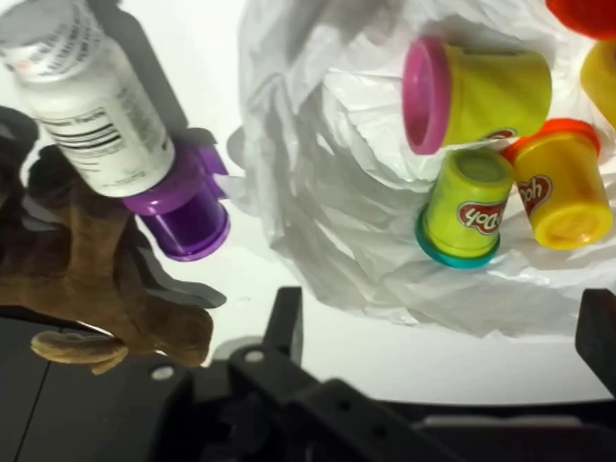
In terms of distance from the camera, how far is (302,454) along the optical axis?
3.71 inches

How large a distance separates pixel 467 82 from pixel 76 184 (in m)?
0.215

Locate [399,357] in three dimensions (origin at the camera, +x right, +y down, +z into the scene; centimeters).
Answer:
(9.6, 13.3, 53.3)

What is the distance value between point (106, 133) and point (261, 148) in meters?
0.067

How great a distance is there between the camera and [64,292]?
0.331 metres

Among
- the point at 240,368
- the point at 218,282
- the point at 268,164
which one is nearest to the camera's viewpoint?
the point at 240,368

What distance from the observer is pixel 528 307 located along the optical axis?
271mm

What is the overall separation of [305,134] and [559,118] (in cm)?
13.1

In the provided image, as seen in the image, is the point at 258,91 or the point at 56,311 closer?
the point at 258,91

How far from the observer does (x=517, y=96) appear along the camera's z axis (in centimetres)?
21.1

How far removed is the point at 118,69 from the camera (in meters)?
0.225

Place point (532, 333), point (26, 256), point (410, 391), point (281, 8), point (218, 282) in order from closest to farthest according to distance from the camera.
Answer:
1. point (281, 8)
2. point (532, 333)
3. point (26, 256)
4. point (218, 282)
5. point (410, 391)

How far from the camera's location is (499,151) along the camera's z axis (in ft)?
0.897

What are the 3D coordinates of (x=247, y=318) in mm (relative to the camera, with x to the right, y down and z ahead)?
(-54, 79, 468)

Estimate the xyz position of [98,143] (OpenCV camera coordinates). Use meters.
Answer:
(-0.091, -0.038, 0.233)

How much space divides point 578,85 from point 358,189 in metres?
0.124

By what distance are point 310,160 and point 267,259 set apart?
138 mm

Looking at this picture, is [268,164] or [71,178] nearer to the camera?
[268,164]

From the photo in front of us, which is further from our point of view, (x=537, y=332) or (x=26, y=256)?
(x=26, y=256)

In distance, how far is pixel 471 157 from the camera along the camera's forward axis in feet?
0.894

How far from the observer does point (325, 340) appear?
50.1 centimetres

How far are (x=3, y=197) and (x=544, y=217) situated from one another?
271 millimetres

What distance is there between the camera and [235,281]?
41.7cm
